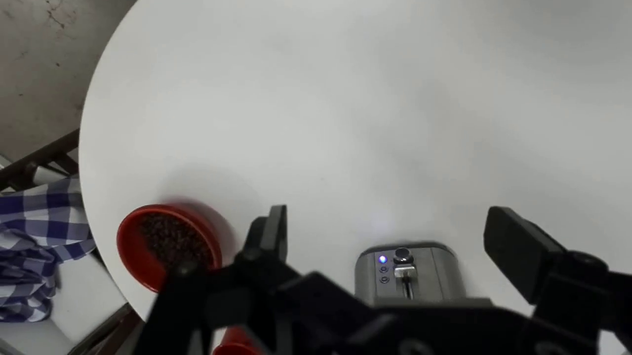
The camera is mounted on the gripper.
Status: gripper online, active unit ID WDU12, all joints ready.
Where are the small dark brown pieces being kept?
in a red bowl

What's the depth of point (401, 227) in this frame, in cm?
It's 53.7 cm away.

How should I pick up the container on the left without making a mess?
Grip it gently by the sides and keep it upright so the contents don't spill.

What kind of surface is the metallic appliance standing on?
a white round-edged table

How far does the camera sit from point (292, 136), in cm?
That's 49.9 cm.

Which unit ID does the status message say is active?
WDU12

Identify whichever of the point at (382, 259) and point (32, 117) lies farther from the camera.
Point (32, 117), by depth.

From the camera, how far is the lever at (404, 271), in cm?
Approximately 48.1 cm.

